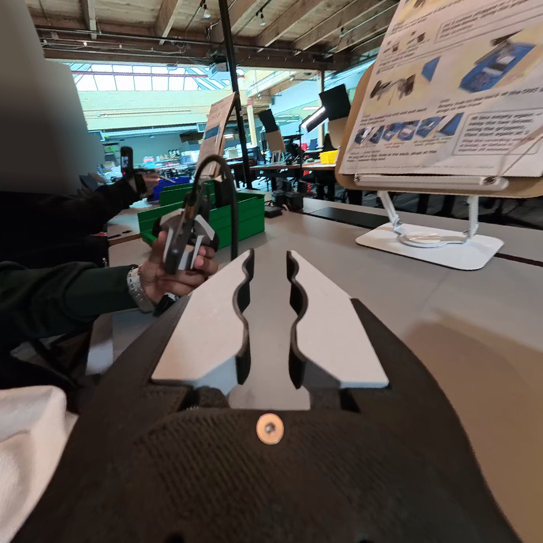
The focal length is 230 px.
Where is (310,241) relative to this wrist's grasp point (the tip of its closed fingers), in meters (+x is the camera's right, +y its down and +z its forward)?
(0.095, -0.058, 0.403)

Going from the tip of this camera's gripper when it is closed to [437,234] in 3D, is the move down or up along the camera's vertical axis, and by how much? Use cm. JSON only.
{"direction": "up", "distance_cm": 6.1}

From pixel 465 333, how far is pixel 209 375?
0.312m

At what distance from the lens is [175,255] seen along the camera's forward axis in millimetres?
207

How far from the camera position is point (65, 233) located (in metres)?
0.903

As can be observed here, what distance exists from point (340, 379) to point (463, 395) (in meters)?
0.219

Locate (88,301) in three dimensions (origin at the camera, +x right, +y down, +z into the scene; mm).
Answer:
(-262, 44, 327)

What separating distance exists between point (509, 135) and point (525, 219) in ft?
9.857

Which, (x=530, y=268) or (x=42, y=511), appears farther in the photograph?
(x=530, y=268)

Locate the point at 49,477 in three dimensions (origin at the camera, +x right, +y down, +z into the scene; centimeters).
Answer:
(-19.3, 17.9, 19.7)

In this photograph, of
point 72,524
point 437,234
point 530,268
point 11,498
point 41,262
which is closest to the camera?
point 72,524

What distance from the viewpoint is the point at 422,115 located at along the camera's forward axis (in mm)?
358

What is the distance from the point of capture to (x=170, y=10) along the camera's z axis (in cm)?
391.1

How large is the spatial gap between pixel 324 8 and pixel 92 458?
7.434 meters

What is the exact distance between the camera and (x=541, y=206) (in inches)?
98.16

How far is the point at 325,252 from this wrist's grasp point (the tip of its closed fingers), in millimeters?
361

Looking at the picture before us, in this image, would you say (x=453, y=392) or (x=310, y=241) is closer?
(x=453, y=392)

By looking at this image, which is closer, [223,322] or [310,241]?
[223,322]

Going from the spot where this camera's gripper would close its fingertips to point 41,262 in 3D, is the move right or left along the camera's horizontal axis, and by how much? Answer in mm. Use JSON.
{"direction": "left", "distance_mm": 868}

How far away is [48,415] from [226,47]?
1976mm

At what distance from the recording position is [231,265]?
0.373 ft

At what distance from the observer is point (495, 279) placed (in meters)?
0.338

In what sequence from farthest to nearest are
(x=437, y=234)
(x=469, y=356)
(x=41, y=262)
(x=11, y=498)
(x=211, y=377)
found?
(x=41, y=262)
(x=437, y=234)
(x=469, y=356)
(x=11, y=498)
(x=211, y=377)

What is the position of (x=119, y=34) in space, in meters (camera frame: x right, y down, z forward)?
(-2.759, -4.290, 4.127)

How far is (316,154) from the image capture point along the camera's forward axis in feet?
15.520

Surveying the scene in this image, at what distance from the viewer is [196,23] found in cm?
471.4

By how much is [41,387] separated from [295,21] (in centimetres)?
694.1
